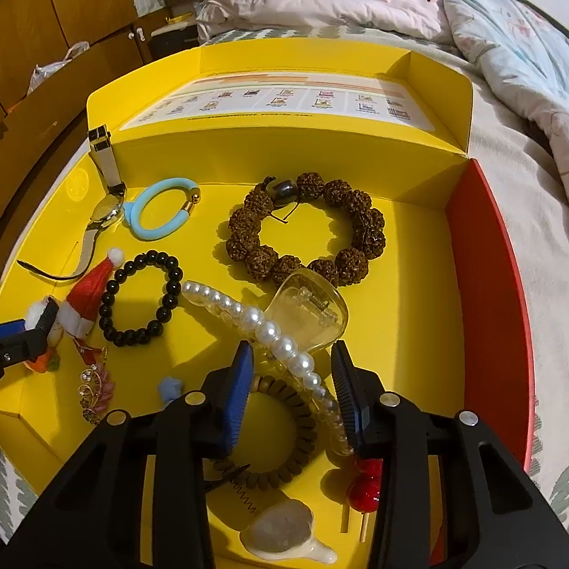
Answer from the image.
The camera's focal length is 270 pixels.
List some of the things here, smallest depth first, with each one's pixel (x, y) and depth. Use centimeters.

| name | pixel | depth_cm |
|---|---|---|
| white pearl hair clip | [252, 321] | 11.2 |
| pink gold hair clip | [95, 392] | 12.1 |
| red Santa hat ornament | [77, 315] | 13.4 |
| black bead bracelet | [155, 328] | 13.9 |
| brown wooden bead bracelet | [262, 262] | 14.3 |
| light blue bracelet | [132, 210] | 18.5 |
| wristwatch | [109, 211] | 19.8 |

